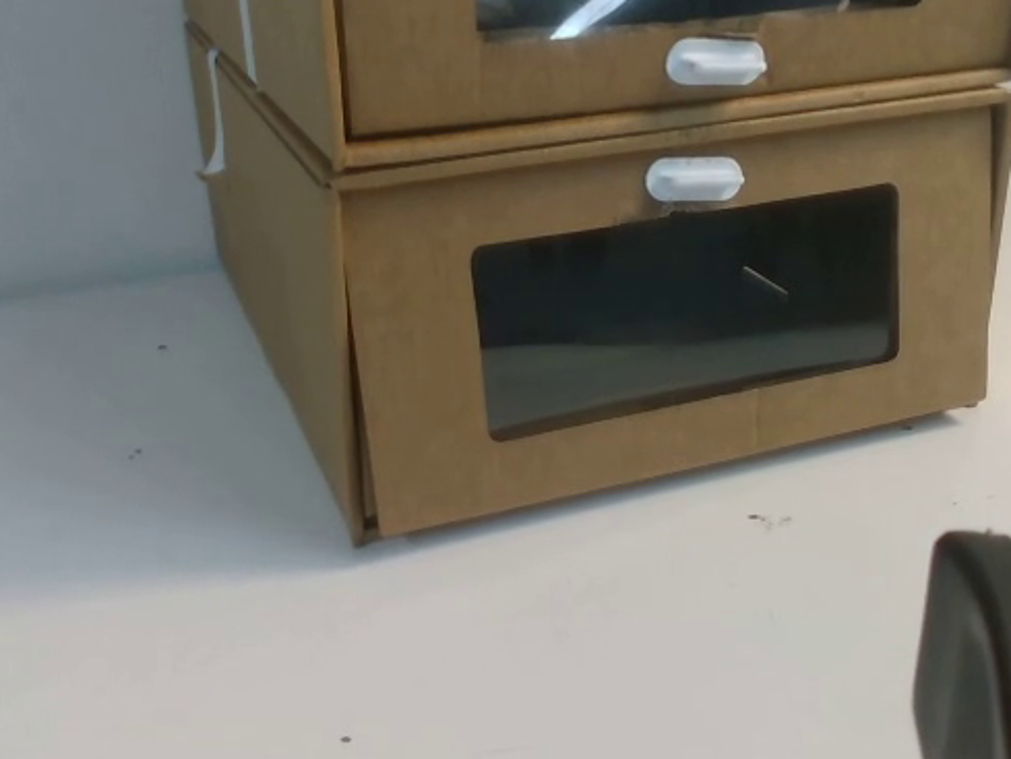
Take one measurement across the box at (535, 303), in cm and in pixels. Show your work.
Physical span ≈ 36.1 cm
Edges: (234, 283), (985, 333)
Span in pixels = √((985 − 234)² + (333 − 283)²) = 753 px
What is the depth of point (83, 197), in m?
0.69
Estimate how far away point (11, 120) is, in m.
0.66
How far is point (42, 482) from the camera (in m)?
0.51
